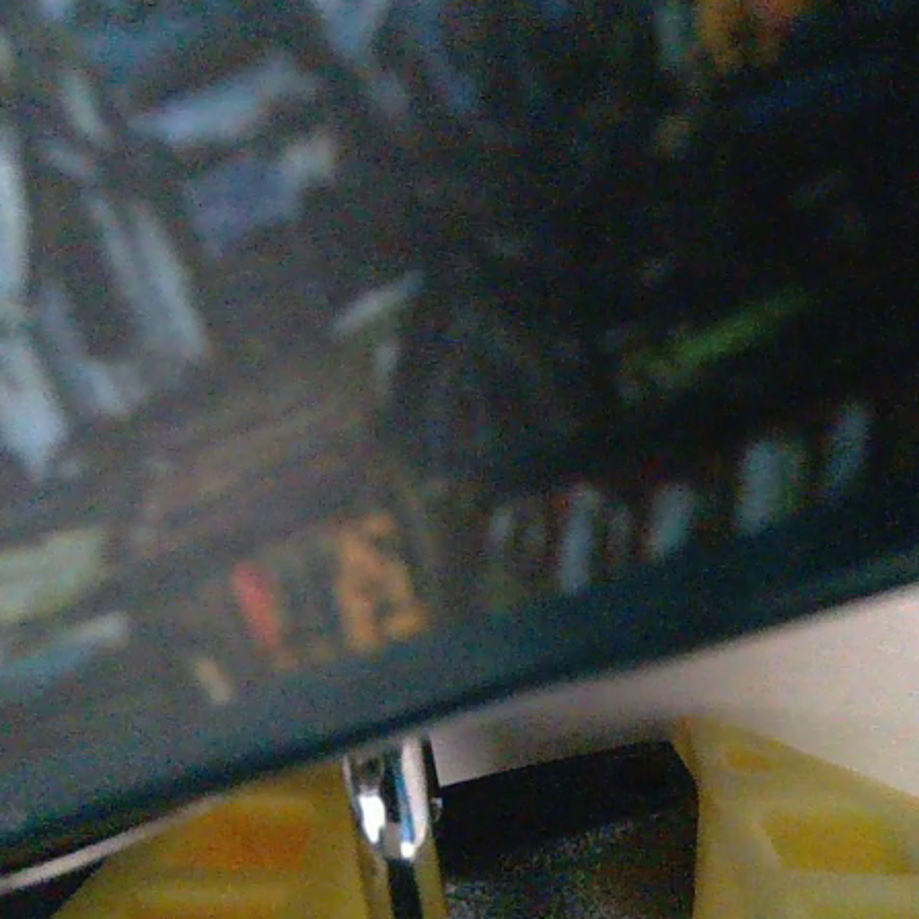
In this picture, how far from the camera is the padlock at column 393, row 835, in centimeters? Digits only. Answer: 6.8
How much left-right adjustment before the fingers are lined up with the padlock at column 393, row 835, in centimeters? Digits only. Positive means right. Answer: -1.3
